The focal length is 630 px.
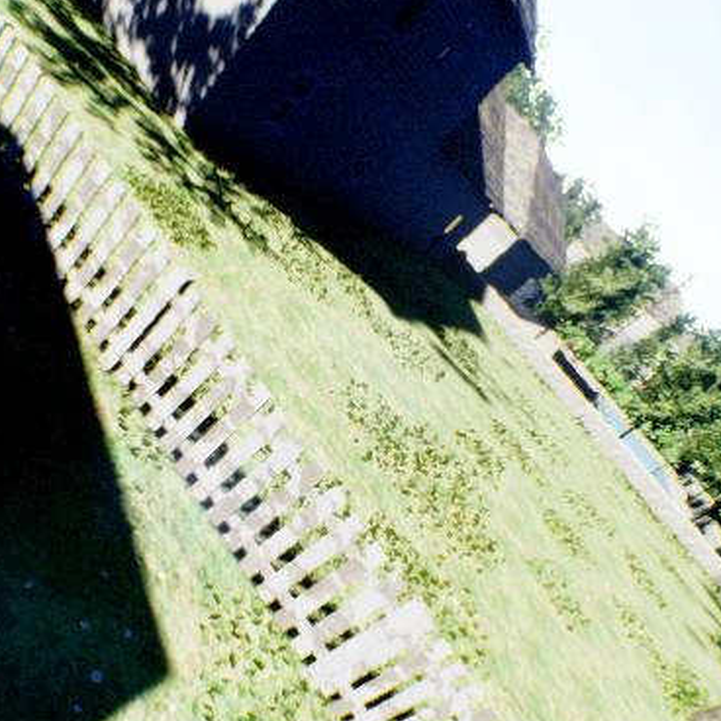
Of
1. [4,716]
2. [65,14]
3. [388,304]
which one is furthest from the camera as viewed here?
[388,304]

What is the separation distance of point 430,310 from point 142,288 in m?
15.8

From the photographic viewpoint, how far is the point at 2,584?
366cm

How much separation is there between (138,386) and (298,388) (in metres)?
3.52

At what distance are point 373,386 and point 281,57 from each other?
24.5 feet

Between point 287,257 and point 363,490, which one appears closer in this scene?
point 363,490

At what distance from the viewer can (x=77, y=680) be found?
3.59 metres

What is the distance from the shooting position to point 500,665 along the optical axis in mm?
8040

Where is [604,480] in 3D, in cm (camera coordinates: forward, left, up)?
(2497, -937, -484)

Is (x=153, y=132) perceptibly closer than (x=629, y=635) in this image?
Yes

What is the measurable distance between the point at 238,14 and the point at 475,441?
10.1 meters

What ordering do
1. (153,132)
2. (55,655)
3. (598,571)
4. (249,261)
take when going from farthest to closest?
(598,571), (153,132), (249,261), (55,655)

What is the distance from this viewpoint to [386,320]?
1598cm

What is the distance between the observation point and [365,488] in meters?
8.57

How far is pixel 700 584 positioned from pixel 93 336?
1067 inches

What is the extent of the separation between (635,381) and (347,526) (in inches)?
3362

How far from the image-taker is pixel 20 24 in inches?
420

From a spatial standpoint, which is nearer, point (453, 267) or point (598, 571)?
point (598, 571)

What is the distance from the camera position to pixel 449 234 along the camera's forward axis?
1182 inches

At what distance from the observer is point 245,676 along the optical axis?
4643 millimetres

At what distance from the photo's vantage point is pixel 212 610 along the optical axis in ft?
16.0

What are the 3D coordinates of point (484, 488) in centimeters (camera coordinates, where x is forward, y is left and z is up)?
(1270, -246, -266)

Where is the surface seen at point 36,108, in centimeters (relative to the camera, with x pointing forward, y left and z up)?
(635, 329, 250)
